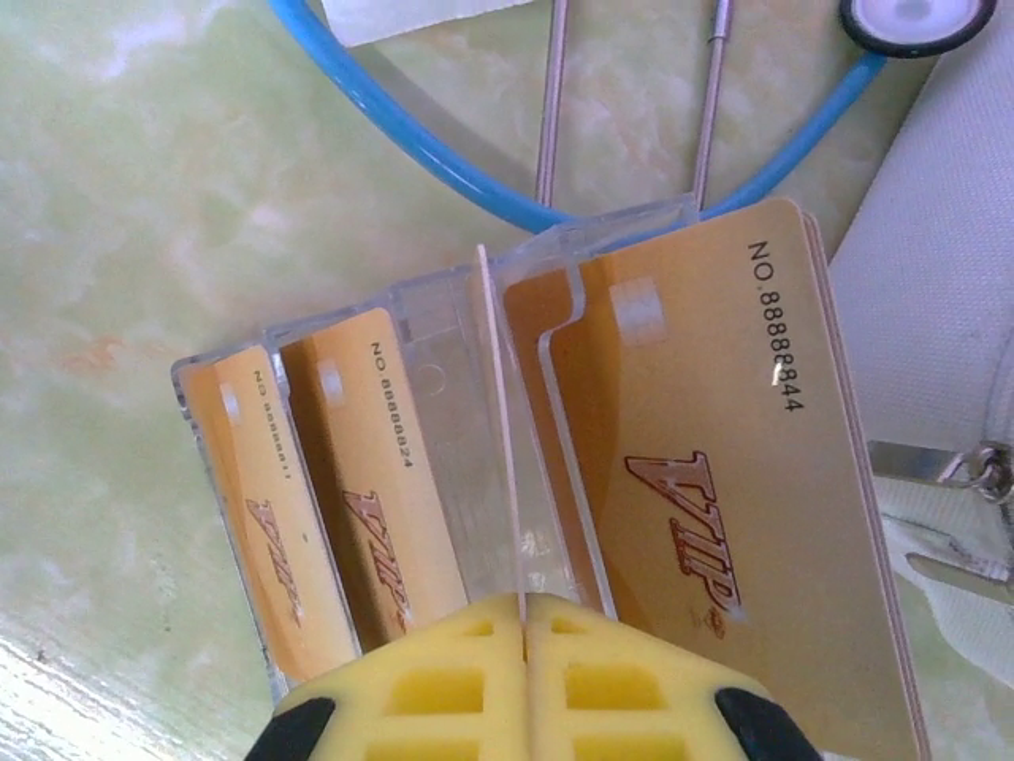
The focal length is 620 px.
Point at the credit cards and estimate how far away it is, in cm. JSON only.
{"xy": [713, 476], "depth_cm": 9.5}
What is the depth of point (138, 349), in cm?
16.7
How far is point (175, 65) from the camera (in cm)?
16.8
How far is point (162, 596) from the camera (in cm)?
16.9
